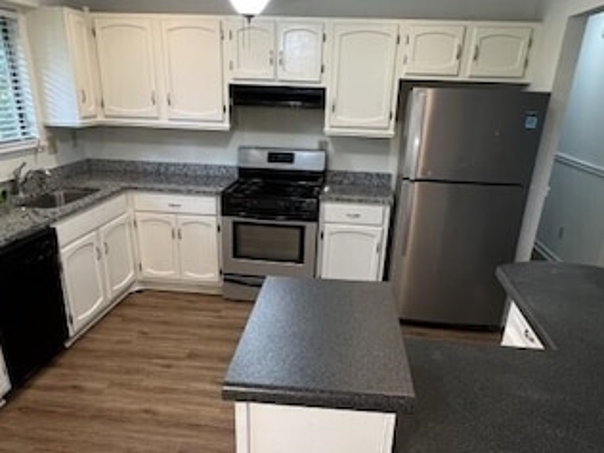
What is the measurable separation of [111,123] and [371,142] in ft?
6.72

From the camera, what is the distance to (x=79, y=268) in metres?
3.07

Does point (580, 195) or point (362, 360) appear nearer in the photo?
point (362, 360)

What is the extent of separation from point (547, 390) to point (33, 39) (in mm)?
3775

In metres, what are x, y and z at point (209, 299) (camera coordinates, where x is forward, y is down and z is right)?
(3.89, 0.62, -0.77)

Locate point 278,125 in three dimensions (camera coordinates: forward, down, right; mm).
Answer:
(4148, -778, -206)

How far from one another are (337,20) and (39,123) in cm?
224

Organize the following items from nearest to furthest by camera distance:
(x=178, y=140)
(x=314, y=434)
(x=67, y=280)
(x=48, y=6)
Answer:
(x=314, y=434) → (x=67, y=280) → (x=48, y=6) → (x=178, y=140)

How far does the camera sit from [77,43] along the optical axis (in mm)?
3589

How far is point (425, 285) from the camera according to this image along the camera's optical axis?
349 centimetres

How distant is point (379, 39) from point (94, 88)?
2.11 meters

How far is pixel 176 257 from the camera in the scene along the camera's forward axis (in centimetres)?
384

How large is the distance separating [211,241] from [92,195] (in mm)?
916

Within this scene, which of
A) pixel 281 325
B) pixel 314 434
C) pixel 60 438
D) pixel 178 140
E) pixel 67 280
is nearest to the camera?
pixel 314 434

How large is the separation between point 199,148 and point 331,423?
356cm

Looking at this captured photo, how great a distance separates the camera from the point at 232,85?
12.5 ft

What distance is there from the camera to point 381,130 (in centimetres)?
376

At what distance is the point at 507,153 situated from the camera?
326cm

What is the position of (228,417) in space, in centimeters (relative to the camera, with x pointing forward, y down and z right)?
(239, 101, -39)

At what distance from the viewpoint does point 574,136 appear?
4771mm

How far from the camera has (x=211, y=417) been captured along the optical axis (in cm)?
240

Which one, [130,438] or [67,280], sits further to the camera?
[67,280]

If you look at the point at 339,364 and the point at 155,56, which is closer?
the point at 339,364
